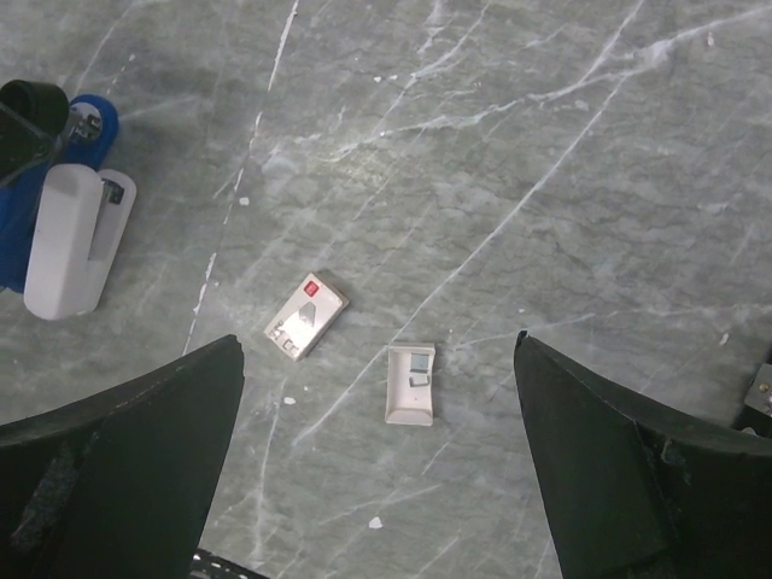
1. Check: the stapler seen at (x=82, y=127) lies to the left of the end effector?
Yes
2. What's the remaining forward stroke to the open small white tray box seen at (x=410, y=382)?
7.6 cm
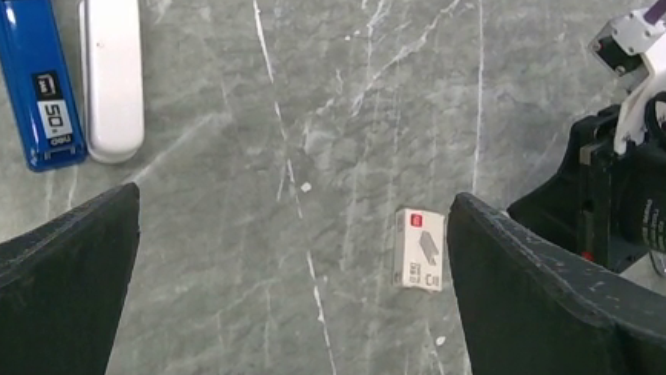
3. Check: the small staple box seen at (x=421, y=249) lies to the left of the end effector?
No
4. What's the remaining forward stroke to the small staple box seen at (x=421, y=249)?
11.7 cm
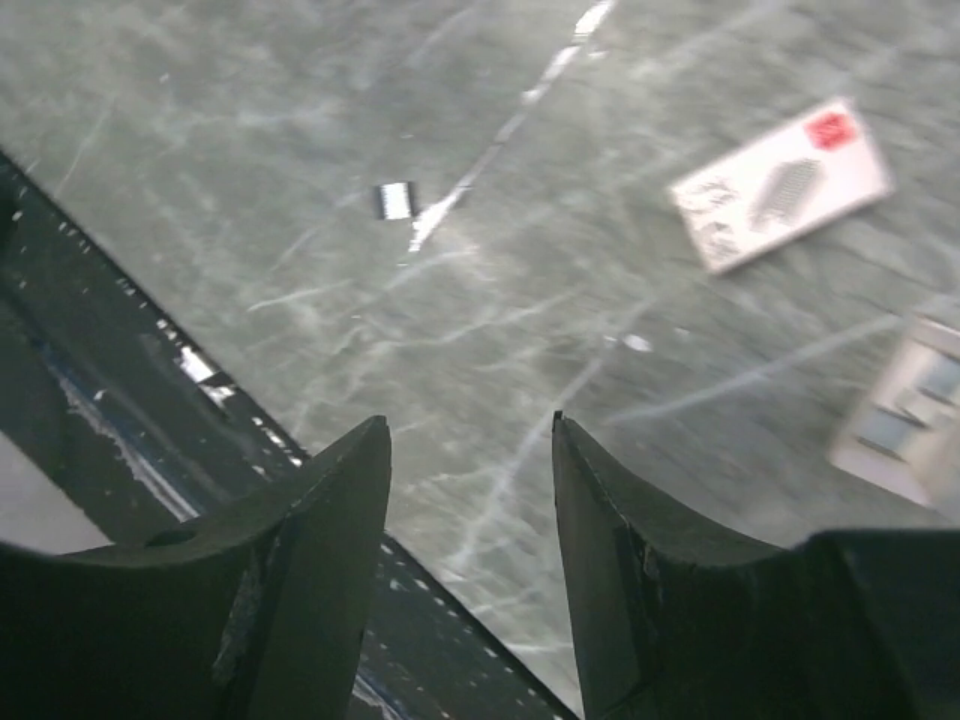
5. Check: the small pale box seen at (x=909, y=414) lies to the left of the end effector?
No
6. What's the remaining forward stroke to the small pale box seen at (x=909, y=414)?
2.7 cm
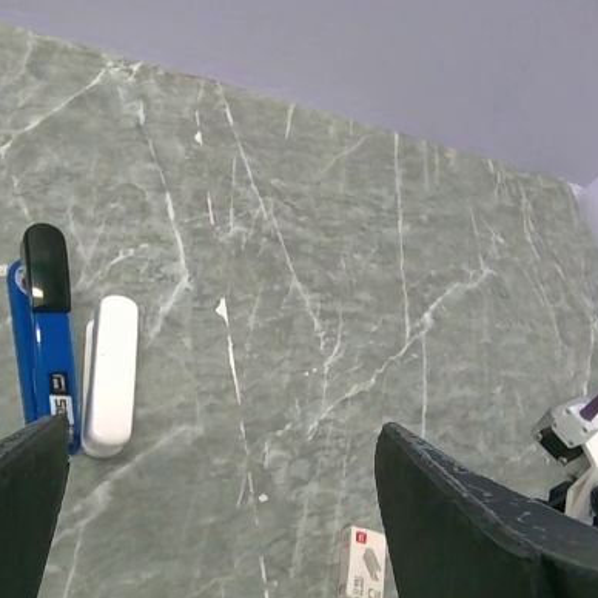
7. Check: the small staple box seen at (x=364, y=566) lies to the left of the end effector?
No
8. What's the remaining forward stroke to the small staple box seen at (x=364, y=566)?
8.5 cm
